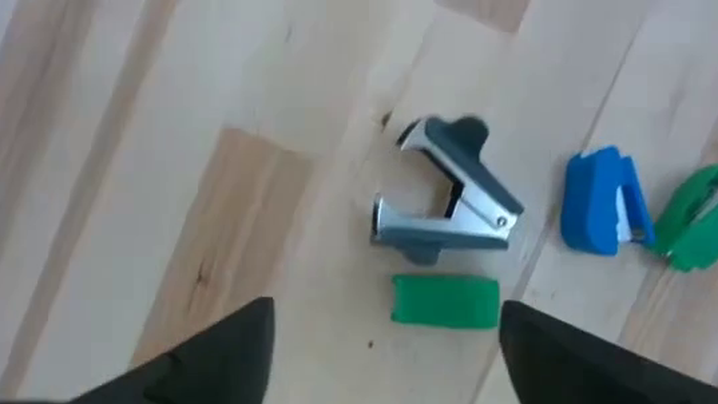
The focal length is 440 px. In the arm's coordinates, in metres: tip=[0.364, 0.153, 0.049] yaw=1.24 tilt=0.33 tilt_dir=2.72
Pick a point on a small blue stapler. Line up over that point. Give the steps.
Small blue stapler: at (605, 201)
Going straight down, the gripper lands at: (371, 286)
Offset right in the image ≈ 0.082 m
Offset up in the image ≈ 0.032 m
Image right, in the arm's axes = (cos(yaw), sin(yaw)) = (cos(1.24), sin(1.24)) = (0.325, 0.946)
Image up, in the arm's axes = (-sin(yaw), cos(yaw)) = (-0.946, 0.325)
Move = offset right · image right + offset up · image up = 0.082 · (0.325, 0.946) + 0.032 · (-0.946, 0.325) = (-0.004, 0.088) m
Goal = tip + move = (0.364, 0.153) + (-0.004, 0.088) = (0.360, 0.241) m
Length of the move = √((-0.004)² + 0.088²) = 0.088 m
Lined up before moving (within 0.02 m)? 0.088 ≥ 0.02, so no
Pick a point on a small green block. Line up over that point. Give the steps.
Small green block: at (445, 300)
Going straight down, the gripper lands at: (371, 286)
Offset right in the image ≈ 0.024 m
Offset up in the image ≈ -0.002 m
Image right, in the arm's axes = (cos(yaw), sin(yaw)) = (cos(1.24), sin(1.24)) = (0.325, 0.946)
Image up, in the arm's axes = (-sin(yaw), cos(yaw)) = (-0.946, 0.325)
Move = offset right · image right + offset up · image up = 0.024 · (0.325, 0.946) + (-0.002) · (-0.946, 0.325) = (0.010, 0.022) m
Goal = tip + move = (0.364, 0.153) + (0.010, 0.022) = (0.374, 0.175) m
Length of the move = √(0.010² + 0.022²) = 0.024 m
Lined up before moving (within 0.02 m)? 0.024 ≥ 0.02, so no
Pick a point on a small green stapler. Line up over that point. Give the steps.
Small green stapler: at (709, 213)
Going straight down, the gripper lands at: (371, 286)
Offset right in the image ≈ 0.118 m
Offset up in the image ≈ 0.029 m
Image right, in the arm's axes = (cos(yaw), sin(yaw)) = (cos(1.24), sin(1.24)) = (0.325, 0.946)
Image up, in the arm's axes = (-sin(yaw), cos(yaw)) = (-0.946, 0.325)
Move = offset right · image right + offset up · image up = 0.118 · (0.325, 0.946) + 0.029 · (-0.946, 0.325) = (0.011, 0.121) m
Goal = tip + move = (0.364, 0.153) + (0.011, 0.121) = (0.375, 0.274) m
Length of the move = √(0.011² + 0.121²) = 0.121 m
Lined up before moving (within 0.02 m)? 0.121 ≥ 0.02, so no
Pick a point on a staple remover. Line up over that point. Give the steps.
Staple remover: at (479, 201)
Going straight down, the gripper lands at: (371, 286)
Offset right in the image ≈ 0.037 m
Offset up in the image ≈ 0.033 m
Image right, in the arm's axes = (cos(yaw), sin(yaw)) = (cos(1.24), sin(1.24)) = (0.325, 0.946)
Image up, in the arm's axes = (-sin(yaw), cos(yaw)) = (-0.946, 0.325)
Move = offset right · image right + offset up · image up = 0.037 · (0.325, 0.946) + 0.033 · (-0.946, 0.325) = (-0.019, 0.046) m
Goal = tip + move = (0.364, 0.153) + (-0.019, 0.046) = (0.345, 0.199) m
Length of the move = √((-0.019)² + 0.046²) = 0.050 m
Lined up before moving (within 0.02 m)? 0.050 ≥ 0.02, so no
